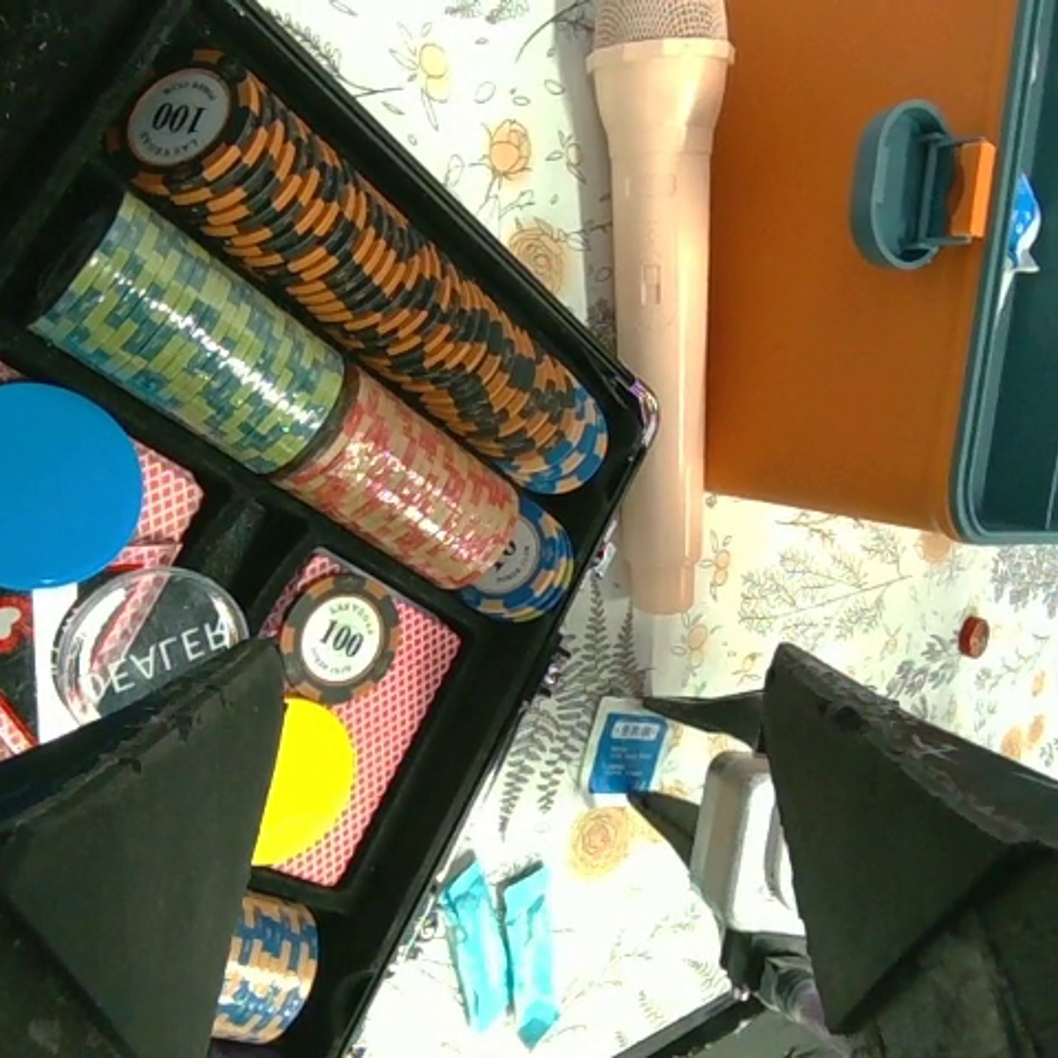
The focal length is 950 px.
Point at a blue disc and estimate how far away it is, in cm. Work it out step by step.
Pixel: (27, 474)
Endpoints: (29, 384), (29, 589)
Size in pixels = 589 - 384 = 205 px
Physical size ≈ 4.9 cm
Depth = focal length × physical size / size in pixels = 950 × 4.9 / 205 = 22.7 cm
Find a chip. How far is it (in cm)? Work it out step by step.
Pixel: (340, 638)
Endpoints: (338, 574), (338, 704)
Size in pixels = 704 - 574 = 130 px
Physical size ≈ 4.0 cm
Depth = focal length × physical size / size in pixels = 950 × 4.0 / 130 = 29.2 cm
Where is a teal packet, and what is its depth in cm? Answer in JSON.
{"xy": [527, 893], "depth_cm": 38.1}
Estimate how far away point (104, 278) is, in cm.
20.7
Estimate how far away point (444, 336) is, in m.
0.272
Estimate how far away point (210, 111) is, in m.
0.227
